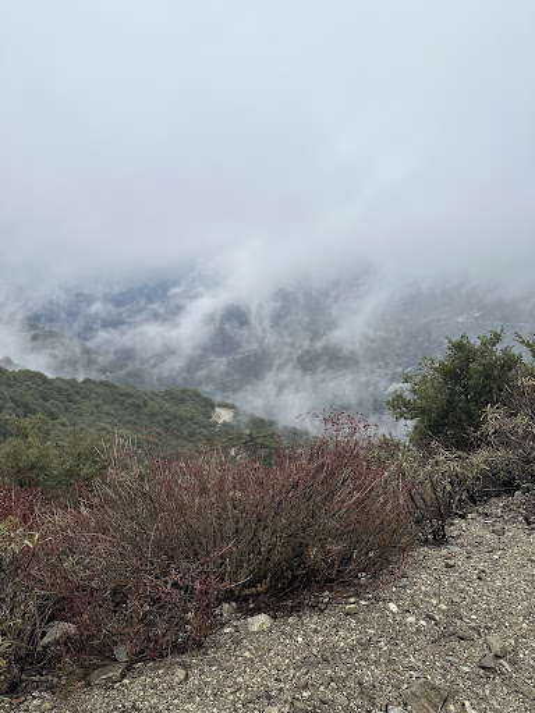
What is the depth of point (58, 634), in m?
3.03
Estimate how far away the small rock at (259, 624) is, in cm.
302.9
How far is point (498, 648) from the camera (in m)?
2.67
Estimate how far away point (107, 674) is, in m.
2.66
